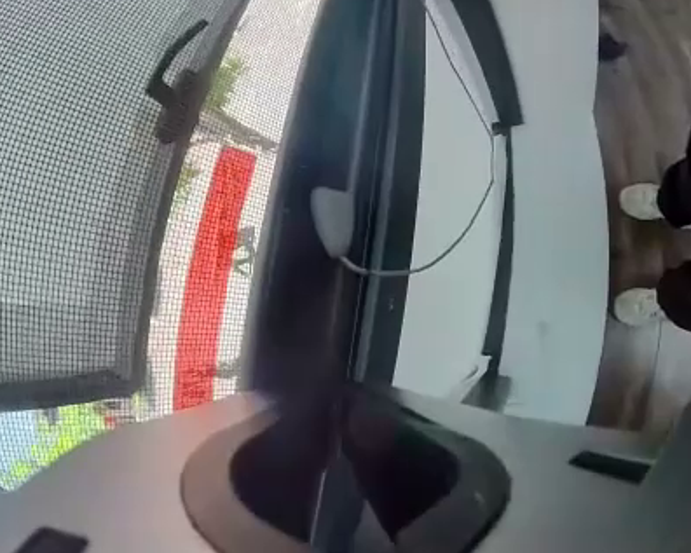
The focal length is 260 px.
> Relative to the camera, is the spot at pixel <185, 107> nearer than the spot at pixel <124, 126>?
No.
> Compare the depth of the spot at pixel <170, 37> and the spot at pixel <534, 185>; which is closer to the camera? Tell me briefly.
I'd say the spot at pixel <170, 37>.
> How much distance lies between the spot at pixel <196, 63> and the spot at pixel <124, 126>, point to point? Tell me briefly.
They're about 14.3 cm apart.
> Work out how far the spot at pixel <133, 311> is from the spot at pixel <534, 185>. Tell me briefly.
About 106.9 cm apart.
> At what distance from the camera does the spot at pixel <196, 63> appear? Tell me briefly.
Approximately 28.2 cm.
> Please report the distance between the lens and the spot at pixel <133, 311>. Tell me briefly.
Estimated at 28.7 cm.
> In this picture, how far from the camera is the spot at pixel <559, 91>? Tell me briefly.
Looks like 57.4 cm.
